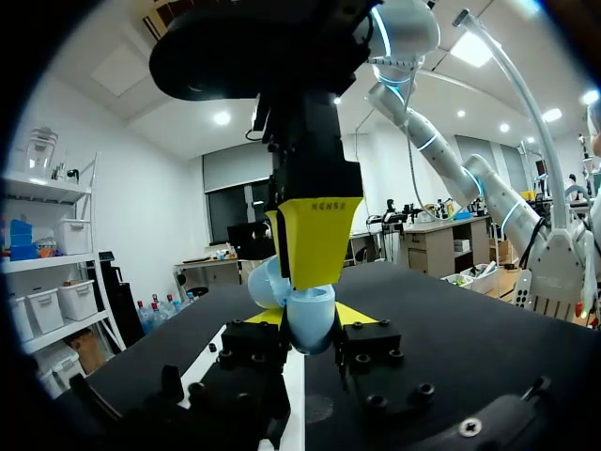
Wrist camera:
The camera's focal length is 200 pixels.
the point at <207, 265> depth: 2.2 m
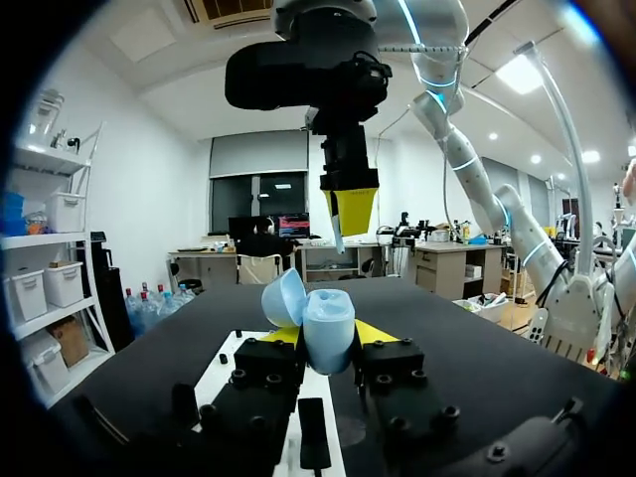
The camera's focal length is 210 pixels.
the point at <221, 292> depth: 0.6 m
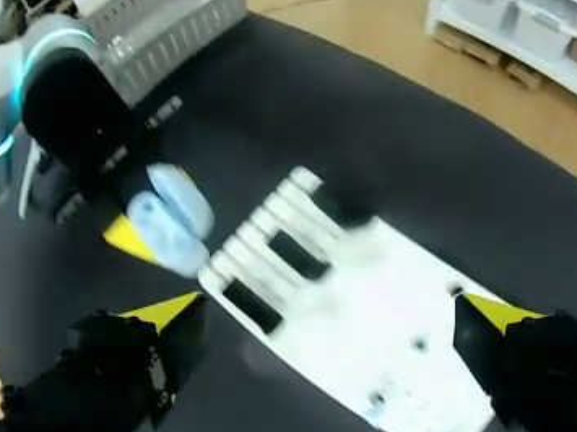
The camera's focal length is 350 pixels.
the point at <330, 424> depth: 0.3 m
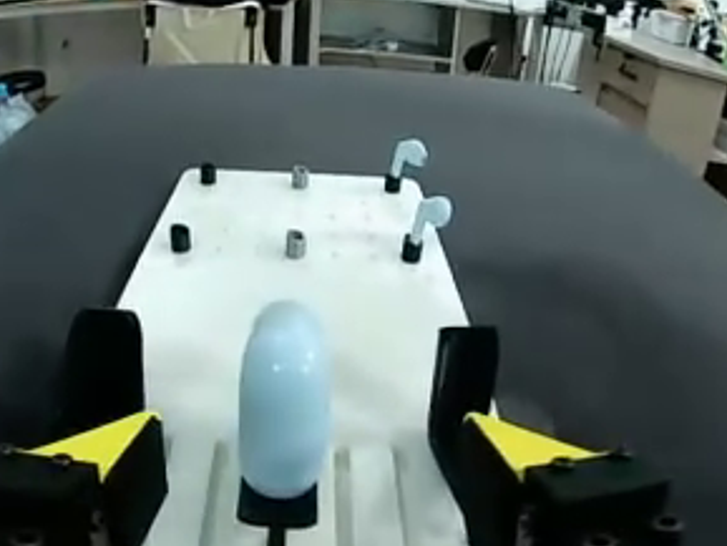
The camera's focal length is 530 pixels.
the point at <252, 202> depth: 0.3 m
